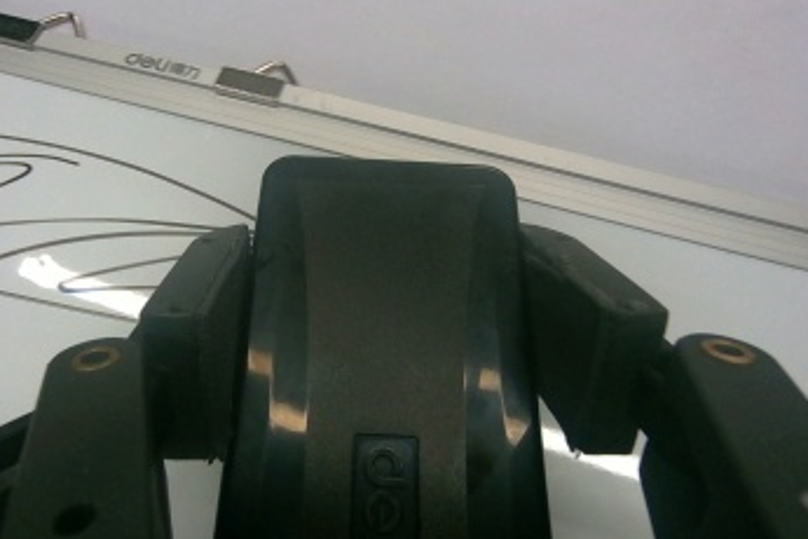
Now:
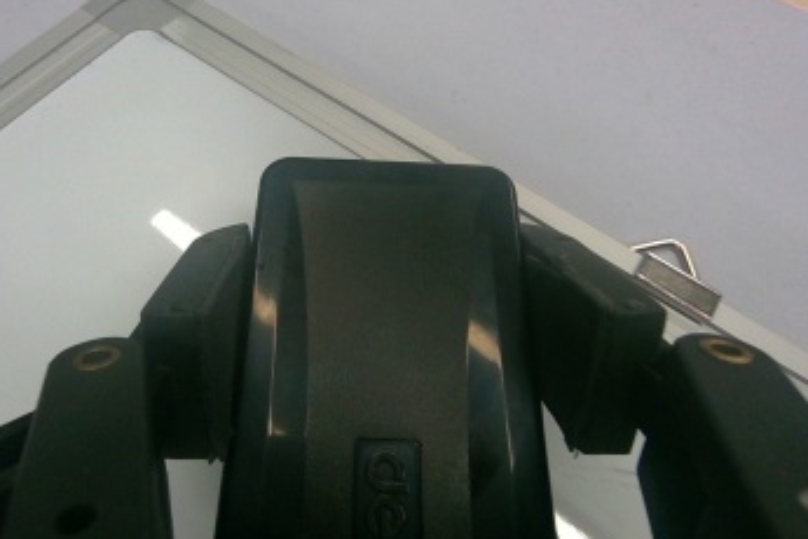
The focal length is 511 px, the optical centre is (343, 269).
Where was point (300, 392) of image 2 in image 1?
moved
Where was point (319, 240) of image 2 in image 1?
moved
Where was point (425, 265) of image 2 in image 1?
moved
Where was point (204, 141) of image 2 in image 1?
out of view
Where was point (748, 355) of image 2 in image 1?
on the gripper
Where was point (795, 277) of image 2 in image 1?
[168, 12]
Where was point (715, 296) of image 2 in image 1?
[46, 26]
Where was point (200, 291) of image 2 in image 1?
on the gripper
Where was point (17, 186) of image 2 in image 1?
out of view
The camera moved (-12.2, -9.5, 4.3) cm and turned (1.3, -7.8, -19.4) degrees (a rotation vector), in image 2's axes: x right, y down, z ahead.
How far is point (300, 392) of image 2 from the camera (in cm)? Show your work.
Same point in image 1: it moved, so can't triangulate
Estimated depth ~ 7.5 cm
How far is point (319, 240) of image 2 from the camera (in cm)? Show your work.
Same point in image 1: it moved, so can't triangulate
Estimated depth ~ 8.8 cm
